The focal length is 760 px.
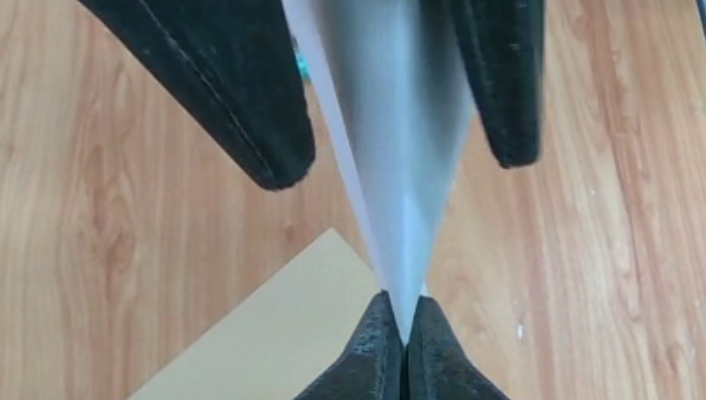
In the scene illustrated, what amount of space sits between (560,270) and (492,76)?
0.344 m

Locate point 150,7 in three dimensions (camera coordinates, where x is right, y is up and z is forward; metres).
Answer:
(-0.022, 0.021, 0.087)

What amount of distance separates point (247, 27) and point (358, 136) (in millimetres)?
21

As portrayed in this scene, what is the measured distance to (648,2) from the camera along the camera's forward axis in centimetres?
46.6

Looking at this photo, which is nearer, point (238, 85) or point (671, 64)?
point (238, 85)

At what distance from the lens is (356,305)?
1.386ft

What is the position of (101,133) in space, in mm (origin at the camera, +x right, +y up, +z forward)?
(-152, 40, 479)

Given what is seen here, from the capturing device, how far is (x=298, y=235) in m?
0.441

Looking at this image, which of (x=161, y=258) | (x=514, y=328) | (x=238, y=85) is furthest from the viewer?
(x=161, y=258)

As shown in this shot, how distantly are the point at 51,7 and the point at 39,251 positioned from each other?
0.166 m

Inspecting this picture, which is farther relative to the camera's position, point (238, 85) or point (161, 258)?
point (161, 258)

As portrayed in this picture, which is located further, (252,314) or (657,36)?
(657,36)

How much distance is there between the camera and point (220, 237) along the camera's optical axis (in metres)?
0.447

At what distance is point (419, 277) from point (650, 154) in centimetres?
36.1

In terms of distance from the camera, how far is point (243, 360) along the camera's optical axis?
0.419 m

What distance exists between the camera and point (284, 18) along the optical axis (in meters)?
0.118

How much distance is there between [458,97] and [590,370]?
31.8 cm

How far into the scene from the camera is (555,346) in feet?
1.318

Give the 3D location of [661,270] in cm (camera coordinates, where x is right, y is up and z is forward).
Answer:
(17.1, -3.9, 40.9)

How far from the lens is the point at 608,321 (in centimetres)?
40.3

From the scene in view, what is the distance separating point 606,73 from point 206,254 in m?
0.261

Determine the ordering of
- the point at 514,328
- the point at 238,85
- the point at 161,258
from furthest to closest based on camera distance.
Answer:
the point at 161,258, the point at 514,328, the point at 238,85

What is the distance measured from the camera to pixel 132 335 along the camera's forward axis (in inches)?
17.04
